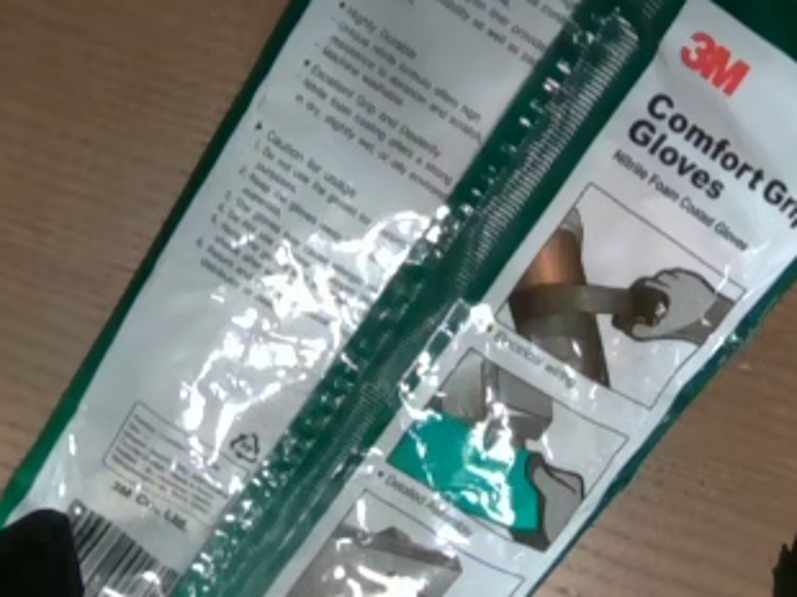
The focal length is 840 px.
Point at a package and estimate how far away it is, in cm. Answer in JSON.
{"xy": [654, 9], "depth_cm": 17.9}
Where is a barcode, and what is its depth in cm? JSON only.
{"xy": [127, 580], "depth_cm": 22.4}
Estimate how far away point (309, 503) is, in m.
0.21
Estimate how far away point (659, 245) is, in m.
0.19
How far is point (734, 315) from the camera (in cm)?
20.1
